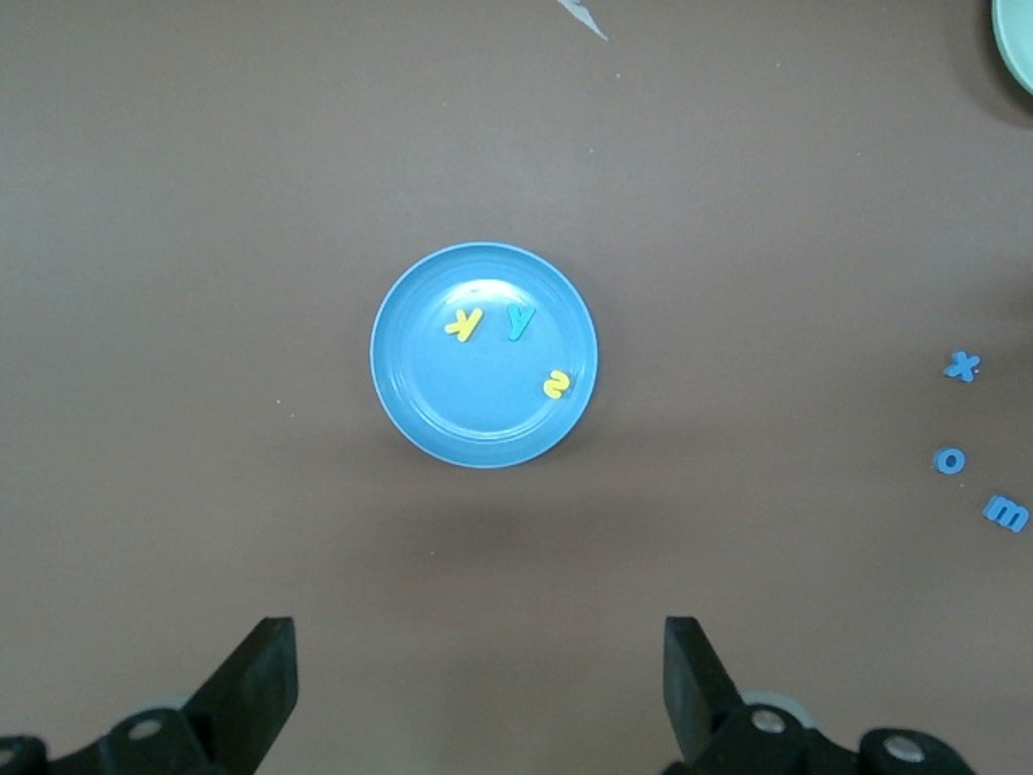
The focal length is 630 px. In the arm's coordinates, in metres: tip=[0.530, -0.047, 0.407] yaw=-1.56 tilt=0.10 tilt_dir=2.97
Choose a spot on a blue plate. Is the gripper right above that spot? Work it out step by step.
Blue plate: at (481, 346)
Going straight down, the gripper lands at: (518, 378)
Offset right in the picture ~ -0.032 m
Offset up in the picture ~ 0.029 m
Picture right, in the arm's axes = (cos(yaw), sin(yaw)) = (cos(-1.56), sin(-1.56)) = (0.011, -1.000)
Picture up, in the arm's axes = (-sin(yaw), cos(yaw)) = (1.000, 0.011)
Move = offset right * picture right + offset up * picture up = -0.032 * (0.011, -1.000) + 0.029 * (1.000, 0.011) = (0.029, 0.032) m
New position = tip + move = (0.530, -0.047) + (0.029, 0.032) = (0.559, -0.015) m
Distance to move = sqrt(0.029**2 + 0.032**2) = 0.043 m
Lined up (within 0.02 m)? 0.043 >= 0.02, so no
